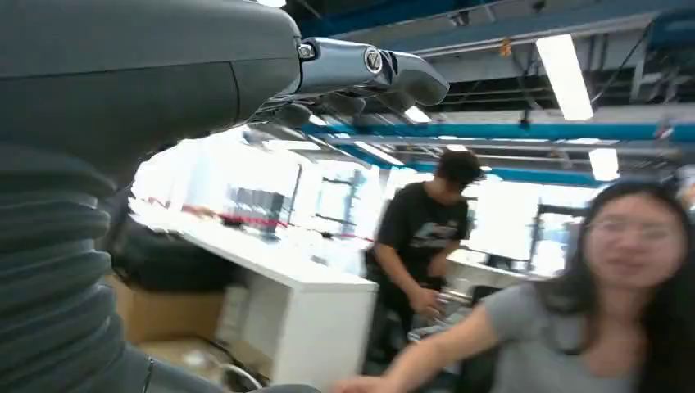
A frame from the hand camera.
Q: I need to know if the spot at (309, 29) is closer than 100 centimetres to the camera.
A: Nope.
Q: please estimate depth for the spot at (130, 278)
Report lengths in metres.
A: 0.770 metres.
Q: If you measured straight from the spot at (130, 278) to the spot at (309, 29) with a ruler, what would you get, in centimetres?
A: 277.3 centimetres.
